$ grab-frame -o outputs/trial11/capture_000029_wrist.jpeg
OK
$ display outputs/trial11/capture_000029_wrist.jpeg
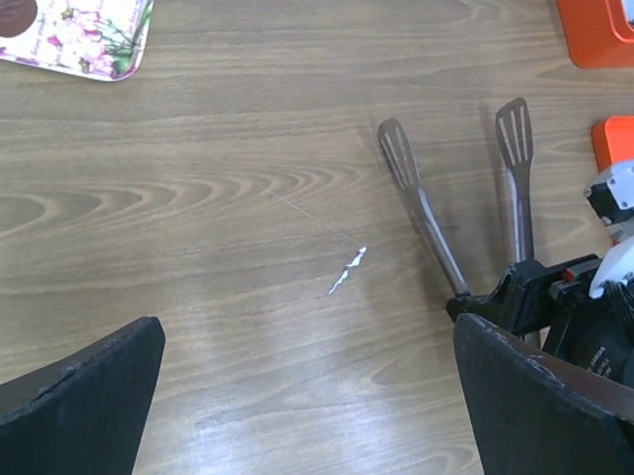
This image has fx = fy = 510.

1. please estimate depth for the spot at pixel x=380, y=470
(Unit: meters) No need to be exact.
~0.37 meters
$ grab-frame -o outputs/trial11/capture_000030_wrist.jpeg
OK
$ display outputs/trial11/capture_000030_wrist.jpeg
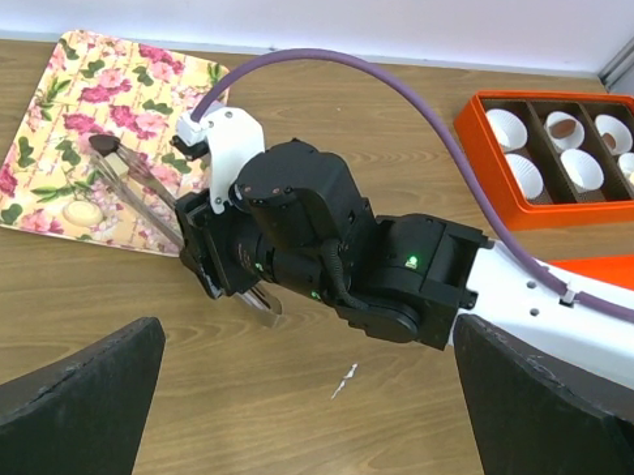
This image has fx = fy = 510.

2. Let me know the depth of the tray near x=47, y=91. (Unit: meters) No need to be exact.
~0.60 meters
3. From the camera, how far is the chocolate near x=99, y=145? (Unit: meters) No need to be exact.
~0.57 meters
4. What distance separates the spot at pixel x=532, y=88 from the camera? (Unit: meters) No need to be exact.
~0.88 meters
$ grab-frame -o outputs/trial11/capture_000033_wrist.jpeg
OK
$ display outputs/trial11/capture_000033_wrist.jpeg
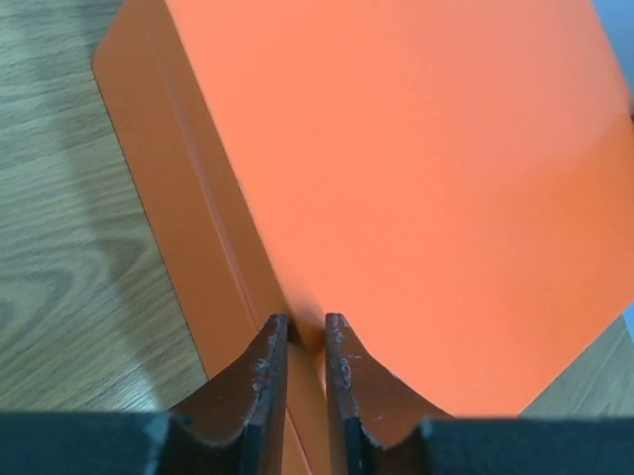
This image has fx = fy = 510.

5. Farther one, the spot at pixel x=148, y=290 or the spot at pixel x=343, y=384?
The spot at pixel x=148, y=290
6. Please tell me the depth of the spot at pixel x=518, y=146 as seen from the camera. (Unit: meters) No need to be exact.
~0.24 meters
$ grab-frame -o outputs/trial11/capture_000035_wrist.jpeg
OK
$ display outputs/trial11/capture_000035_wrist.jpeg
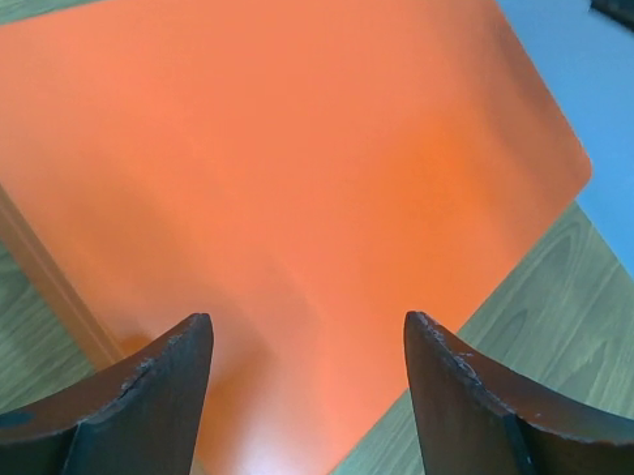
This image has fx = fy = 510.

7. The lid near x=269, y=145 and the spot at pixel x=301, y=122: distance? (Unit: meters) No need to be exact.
~0.02 meters
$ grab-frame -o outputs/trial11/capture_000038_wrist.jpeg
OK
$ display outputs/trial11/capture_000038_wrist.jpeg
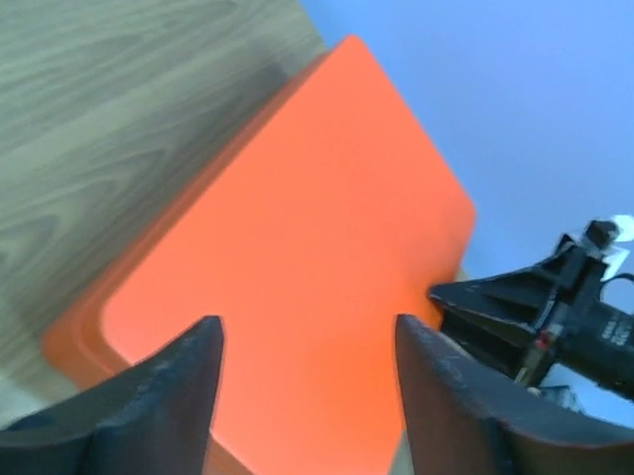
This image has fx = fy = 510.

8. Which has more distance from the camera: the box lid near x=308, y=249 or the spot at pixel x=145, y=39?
The spot at pixel x=145, y=39
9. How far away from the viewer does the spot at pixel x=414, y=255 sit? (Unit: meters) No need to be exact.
~0.39 meters
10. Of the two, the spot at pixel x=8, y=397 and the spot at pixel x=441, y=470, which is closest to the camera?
The spot at pixel x=441, y=470
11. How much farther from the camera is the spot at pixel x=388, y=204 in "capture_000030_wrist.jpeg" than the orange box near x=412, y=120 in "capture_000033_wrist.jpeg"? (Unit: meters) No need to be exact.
0.46 meters
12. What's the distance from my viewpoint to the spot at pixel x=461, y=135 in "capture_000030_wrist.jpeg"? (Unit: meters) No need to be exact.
~0.75 meters
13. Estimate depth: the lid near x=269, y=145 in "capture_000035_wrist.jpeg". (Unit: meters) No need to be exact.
~0.22 meters
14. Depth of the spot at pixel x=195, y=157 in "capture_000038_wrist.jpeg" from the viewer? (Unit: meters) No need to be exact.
~0.37 meters
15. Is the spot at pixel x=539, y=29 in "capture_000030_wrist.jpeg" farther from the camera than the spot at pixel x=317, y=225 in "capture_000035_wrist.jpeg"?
Yes
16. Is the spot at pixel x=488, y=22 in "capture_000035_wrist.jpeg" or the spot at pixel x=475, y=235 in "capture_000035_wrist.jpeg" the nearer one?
The spot at pixel x=475, y=235 in "capture_000035_wrist.jpeg"
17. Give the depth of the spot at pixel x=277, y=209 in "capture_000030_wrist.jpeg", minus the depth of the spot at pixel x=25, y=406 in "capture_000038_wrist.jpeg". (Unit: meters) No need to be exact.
0.07 meters
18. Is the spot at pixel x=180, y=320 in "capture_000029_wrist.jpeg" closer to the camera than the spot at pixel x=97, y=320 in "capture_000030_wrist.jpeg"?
Yes
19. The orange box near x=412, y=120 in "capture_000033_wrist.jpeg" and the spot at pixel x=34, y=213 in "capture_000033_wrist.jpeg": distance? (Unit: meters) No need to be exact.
~0.14 meters
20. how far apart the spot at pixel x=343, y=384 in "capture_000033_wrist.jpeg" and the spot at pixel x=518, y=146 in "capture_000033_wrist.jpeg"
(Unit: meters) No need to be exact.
~0.19 meters
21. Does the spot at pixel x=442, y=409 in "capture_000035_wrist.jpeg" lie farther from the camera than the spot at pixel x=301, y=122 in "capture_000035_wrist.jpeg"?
No
